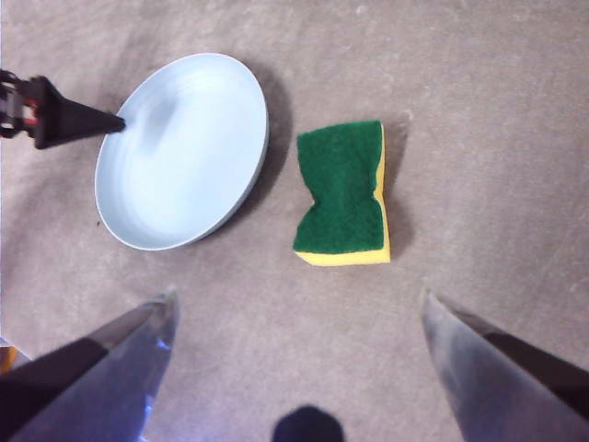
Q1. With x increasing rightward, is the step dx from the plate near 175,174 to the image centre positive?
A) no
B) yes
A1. B

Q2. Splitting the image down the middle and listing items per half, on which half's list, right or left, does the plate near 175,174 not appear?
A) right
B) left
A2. A

